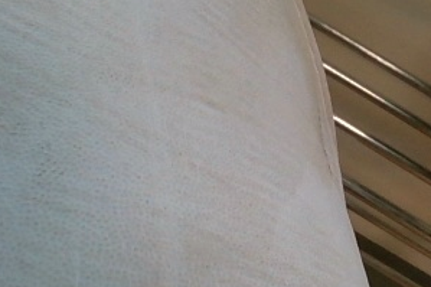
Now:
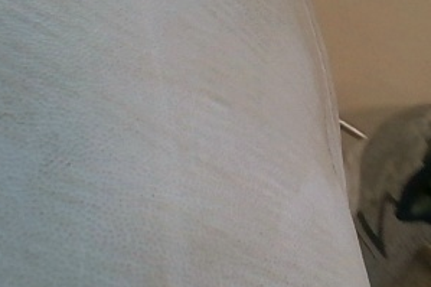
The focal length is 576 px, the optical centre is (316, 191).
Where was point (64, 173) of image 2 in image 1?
[57, 181]
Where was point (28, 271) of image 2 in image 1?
[21, 281]
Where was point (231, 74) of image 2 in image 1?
[227, 77]
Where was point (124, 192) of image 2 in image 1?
[119, 199]
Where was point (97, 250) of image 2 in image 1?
[91, 258]
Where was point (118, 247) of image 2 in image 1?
[113, 255]
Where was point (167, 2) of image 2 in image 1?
[162, 4]
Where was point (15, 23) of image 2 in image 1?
[6, 27]
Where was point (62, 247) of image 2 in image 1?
[56, 256]
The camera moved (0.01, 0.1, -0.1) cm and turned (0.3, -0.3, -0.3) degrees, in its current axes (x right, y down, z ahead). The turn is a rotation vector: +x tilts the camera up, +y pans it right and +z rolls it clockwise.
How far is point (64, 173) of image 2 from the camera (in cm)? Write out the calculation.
Match in image 1: (57, 181)
Lens distortion: small
With the camera's turn undone = (57, 181) rotated by (-0.3, 0.3, 0.3) degrees = (61, 183)
Parallax in y = 183 − 173 = 10 px
Pixels from centre = 183 − 191 = -8 px
Depth = (focal length × move down − pixels from centre × move ahead) / parallax = (576 × 0.1 − (-8) × (-0.1)) / 10 = (57.6 − 0.8) / 10 = 56.8 / 10 = 5.7 cm
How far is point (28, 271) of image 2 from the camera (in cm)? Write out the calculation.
Match in image 1: (21, 281)
Lens distortion: small
With the camera's turn undone = (21, 281) rotated by (-0.3, 0.3, 0.3) degrees = (24, 282)
Parallax in y = 282 − 271 = 11 px
Pixels from centre = 282 − 191 = 91 px
Depth = (focal length × move down − pixels from centre × move ahead) / parallax = (576 × 0.1 − 91 × (-0.1)) / 11 = (57.6 − (-9.1)) / 11 = 66.7 / 11 = 6.1 cm
